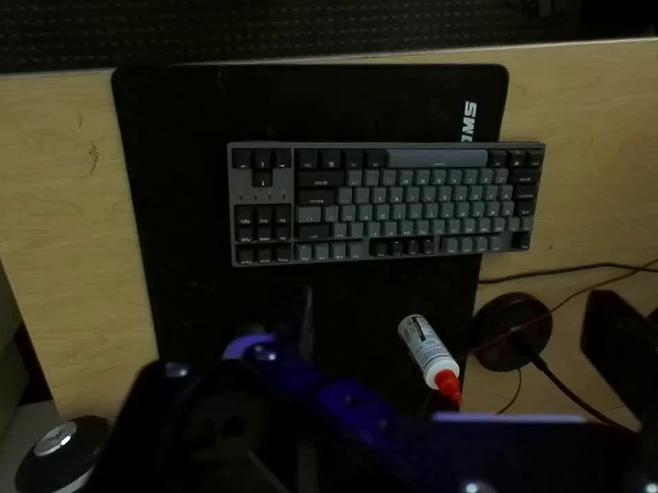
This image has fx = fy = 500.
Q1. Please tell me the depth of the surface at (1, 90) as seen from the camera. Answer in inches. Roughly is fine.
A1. 18 in

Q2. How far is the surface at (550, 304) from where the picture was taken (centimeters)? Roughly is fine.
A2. 68 cm

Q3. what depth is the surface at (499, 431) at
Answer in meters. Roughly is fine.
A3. 0.09 m

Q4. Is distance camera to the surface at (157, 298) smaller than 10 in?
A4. no

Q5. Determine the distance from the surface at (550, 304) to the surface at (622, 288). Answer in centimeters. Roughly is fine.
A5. 11 cm

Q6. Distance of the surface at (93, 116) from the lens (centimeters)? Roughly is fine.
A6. 48 cm

